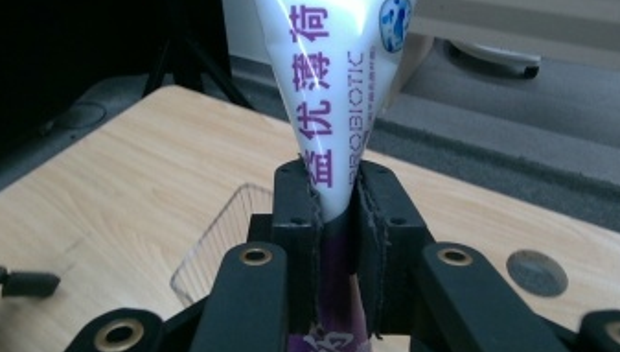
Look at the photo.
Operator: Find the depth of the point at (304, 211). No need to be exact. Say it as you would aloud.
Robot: Eight centimetres.
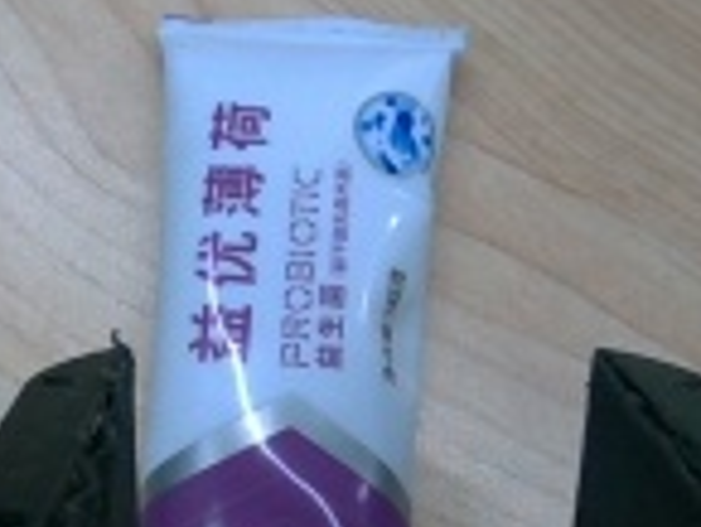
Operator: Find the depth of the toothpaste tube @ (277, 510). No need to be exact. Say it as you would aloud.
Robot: Thirteen centimetres.
